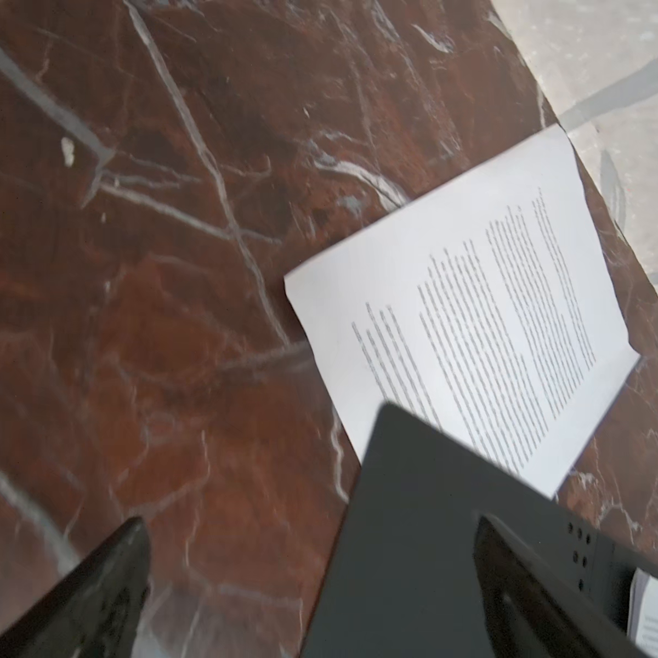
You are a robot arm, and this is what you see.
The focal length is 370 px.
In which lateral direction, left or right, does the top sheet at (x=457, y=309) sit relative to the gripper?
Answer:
right
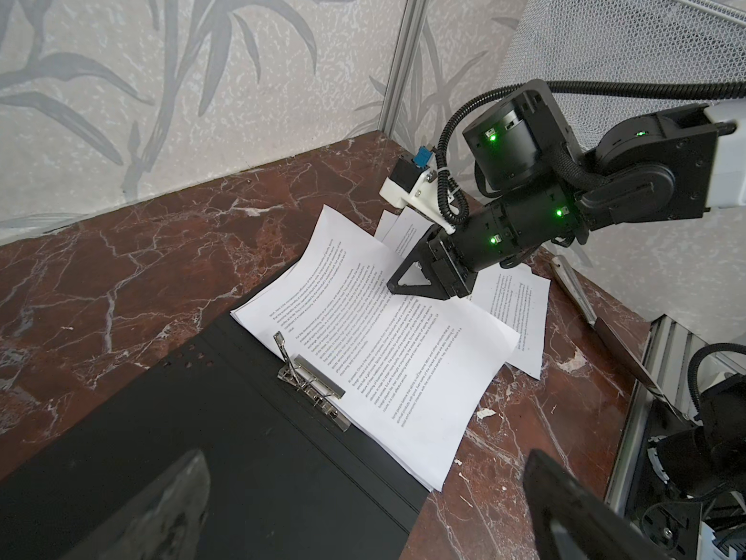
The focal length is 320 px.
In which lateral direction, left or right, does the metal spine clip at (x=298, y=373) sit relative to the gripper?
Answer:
left
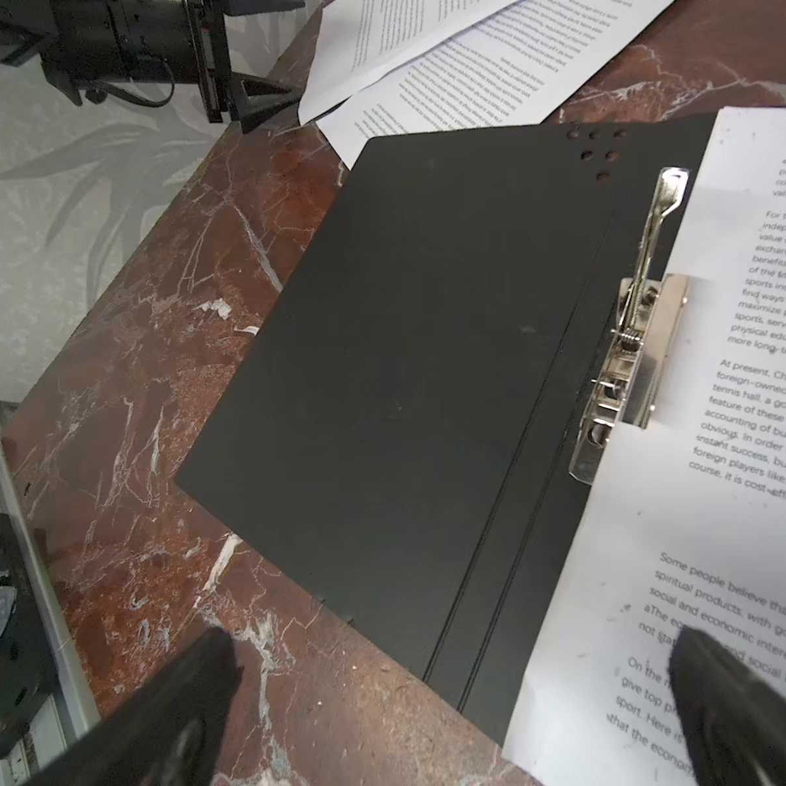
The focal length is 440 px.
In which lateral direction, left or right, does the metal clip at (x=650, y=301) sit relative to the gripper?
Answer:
right
